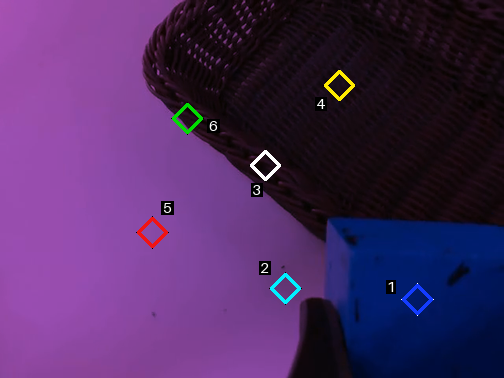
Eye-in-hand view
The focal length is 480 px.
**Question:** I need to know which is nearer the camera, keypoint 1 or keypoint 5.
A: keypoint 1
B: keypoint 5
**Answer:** A: keypoint 1

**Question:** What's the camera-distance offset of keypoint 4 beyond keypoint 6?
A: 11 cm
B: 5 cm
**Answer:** B: 5 cm

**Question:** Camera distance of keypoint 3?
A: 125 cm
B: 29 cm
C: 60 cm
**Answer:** B: 29 cm

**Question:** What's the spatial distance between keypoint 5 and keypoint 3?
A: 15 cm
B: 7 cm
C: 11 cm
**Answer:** C: 11 cm

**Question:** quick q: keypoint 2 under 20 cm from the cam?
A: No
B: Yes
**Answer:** A: No

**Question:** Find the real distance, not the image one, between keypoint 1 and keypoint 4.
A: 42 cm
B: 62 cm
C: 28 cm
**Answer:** C: 28 cm

